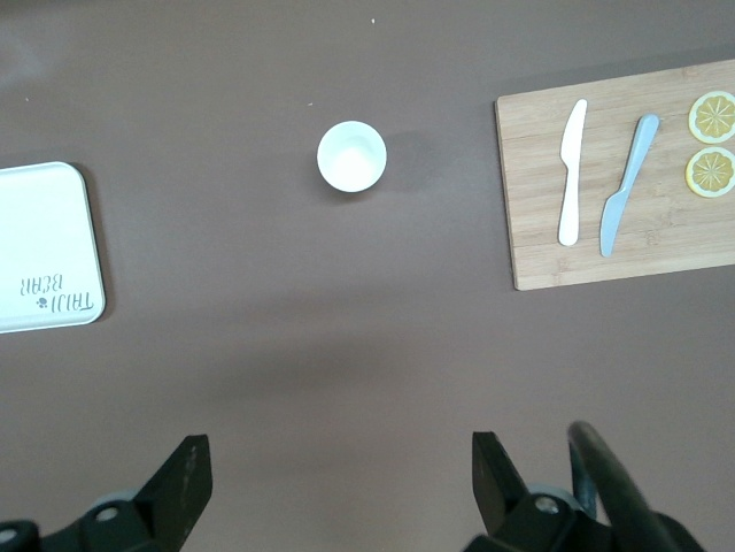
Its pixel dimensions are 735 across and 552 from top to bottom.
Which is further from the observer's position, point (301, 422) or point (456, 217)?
point (301, 422)

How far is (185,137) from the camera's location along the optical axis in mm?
579

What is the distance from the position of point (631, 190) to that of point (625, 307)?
0.15 metres

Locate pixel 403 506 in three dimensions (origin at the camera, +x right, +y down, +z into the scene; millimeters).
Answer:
(46, 315, 609)

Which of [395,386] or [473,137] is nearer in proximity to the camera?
[473,137]

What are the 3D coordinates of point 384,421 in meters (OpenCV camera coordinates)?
(0.019, 0.194, 0.599)

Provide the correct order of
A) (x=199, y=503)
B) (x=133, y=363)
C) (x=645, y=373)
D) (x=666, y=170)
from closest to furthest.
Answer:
(x=199, y=503), (x=666, y=170), (x=645, y=373), (x=133, y=363)

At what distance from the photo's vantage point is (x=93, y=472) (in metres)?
0.64

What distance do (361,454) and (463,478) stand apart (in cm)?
14.2

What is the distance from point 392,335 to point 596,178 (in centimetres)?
31.8

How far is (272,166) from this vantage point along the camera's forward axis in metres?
0.58

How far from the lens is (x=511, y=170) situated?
54.3cm

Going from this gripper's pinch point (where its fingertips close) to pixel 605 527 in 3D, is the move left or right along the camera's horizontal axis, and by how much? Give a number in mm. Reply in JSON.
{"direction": "right", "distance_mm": 64}

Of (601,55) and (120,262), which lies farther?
(120,262)

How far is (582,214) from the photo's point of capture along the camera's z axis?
542 millimetres

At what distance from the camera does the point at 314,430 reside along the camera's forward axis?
60.7 centimetres

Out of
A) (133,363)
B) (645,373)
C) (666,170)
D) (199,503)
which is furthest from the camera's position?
(133,363)

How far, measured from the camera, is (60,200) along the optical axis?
593 millimetres

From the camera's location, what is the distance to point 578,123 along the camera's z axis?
530 millimetres

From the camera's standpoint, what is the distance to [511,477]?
0.12 m

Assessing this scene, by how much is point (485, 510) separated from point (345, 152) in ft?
1.51

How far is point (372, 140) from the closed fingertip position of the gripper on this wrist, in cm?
40.3

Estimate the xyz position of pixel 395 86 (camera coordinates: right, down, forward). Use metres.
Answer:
(0.032, -0.239, 0.555)

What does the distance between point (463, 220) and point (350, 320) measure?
0.20 m

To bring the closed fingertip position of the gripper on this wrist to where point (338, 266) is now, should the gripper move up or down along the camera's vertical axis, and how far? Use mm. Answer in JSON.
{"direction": "up", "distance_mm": 75}

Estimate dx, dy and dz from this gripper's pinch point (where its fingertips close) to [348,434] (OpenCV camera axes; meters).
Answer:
(-0.019, 0.153, 0.441)

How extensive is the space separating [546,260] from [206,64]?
0.50 m
